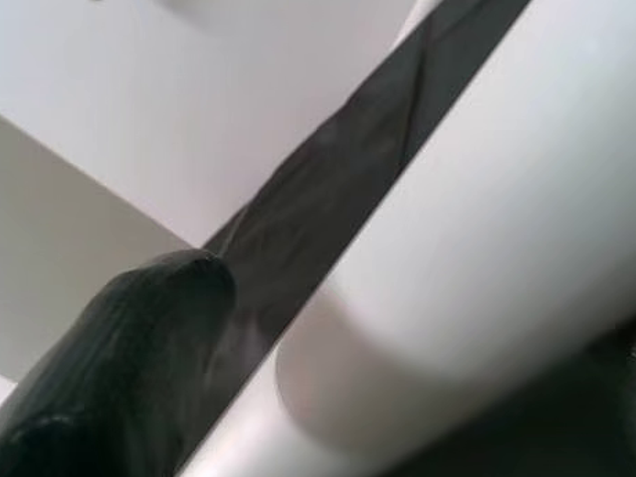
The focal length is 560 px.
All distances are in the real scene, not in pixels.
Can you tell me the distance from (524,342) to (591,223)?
0.065ft

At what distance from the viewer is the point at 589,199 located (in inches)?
2.47

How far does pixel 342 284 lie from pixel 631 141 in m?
0.047

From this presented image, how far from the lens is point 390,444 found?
0.093 metres

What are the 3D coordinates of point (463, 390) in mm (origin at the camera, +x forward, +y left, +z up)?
(82, -21, -22)

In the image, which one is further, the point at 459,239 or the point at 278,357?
the point at 278,357

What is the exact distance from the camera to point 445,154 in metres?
0.075

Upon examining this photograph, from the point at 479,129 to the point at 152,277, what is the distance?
0.049m

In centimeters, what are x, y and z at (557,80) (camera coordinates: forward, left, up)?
(6.1, -2.7, 1.8)

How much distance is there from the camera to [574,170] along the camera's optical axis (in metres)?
0.062

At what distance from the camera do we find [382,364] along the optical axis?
8.4 centimetres

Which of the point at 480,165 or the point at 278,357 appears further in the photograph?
the point at 278,357

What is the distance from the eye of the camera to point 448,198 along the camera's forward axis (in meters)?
0.073

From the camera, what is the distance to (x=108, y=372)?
0.208 feet

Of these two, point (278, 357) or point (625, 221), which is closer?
point (625, 221)

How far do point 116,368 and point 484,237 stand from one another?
1.82 inches

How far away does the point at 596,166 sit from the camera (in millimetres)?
61

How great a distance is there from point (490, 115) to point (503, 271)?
2.0cm

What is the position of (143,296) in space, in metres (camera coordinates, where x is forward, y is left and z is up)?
(0.075, 0.023, -0.008)

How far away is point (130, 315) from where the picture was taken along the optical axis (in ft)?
0.234
